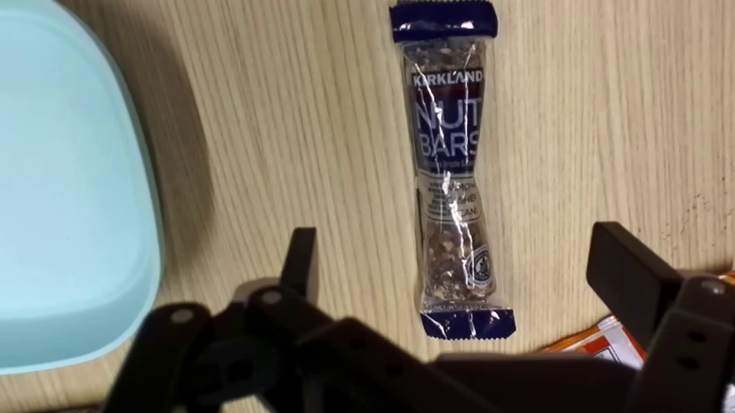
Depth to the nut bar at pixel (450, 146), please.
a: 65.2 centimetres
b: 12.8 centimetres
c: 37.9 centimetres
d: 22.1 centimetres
d

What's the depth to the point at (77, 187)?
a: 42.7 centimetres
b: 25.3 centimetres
b

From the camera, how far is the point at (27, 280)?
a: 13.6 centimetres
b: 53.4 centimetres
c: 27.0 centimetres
c

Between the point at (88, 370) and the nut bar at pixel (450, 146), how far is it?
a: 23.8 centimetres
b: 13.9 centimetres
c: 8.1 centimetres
a

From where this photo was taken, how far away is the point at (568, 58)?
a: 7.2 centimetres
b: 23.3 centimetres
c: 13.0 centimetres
b

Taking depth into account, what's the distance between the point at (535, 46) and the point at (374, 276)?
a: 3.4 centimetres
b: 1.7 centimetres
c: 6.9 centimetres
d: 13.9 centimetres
d

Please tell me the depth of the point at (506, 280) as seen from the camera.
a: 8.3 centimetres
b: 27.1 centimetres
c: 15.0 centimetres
b

